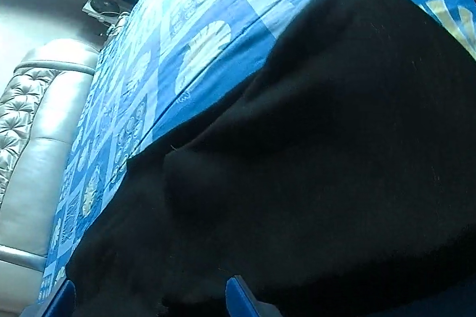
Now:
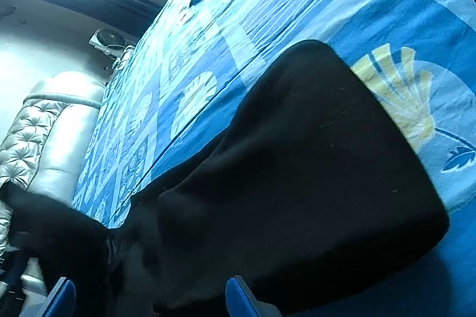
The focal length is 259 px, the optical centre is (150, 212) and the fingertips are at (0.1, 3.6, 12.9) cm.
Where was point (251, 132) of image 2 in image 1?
[292, 73]
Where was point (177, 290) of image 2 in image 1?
[190, 279]
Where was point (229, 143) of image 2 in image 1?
[262, 88]
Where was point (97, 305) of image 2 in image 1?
[91, 291]
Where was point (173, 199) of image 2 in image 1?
[184, 160]
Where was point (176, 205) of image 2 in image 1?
[189, 168]
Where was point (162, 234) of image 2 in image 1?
[171, 205]
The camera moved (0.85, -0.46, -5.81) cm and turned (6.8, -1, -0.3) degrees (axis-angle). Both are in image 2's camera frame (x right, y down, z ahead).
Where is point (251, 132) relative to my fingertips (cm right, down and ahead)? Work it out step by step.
Match in image 1: (292, 73)
Lens distortion: too large to triangulate
Depth by eye ≈ 16.5 cm
Right of the camera ≈ 7.0 cm
Down from the camera ≈ -5.6 cm
From the fingertips = (right, down, depth) − fingertips = (7.0, -5.6, 16.5) − (0.1, 3.6, 12.9) = (6.9, -9.2, 3.6) cm
Would the fingertips close on that exact spot? no
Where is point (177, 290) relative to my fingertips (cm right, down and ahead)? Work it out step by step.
Match in image 1: (190, 279)
Lens distortion: small
With the camera's turn undone = (190, 279) rotated by (-6.8, 1, 0.3) degrees = (196, 313)
Disparity in y = 313 − 290 = 23 px
Pixels from centre = 313 − 212 = 101 px
Depth = (focal length × move down − pixels from centre × move ahead) / disparity = (259 × (-0.46) − 101 × (-5.81)) / 23 = (-119.14 − (-586.81)) / 23 = 467.67 / 23 = 20.3 cm
Right of the camera ≈ 2.2 cm
Down from the camera ≈ 6.3 cm
From the fingertips = (right, down, depth) − fingertips = (2.2, 6.3, 20.3) − (0.1, 3.6, 12.9) = (2.1, 2.7, 7.4) cm
Would the fingertips close on that exact spot? no
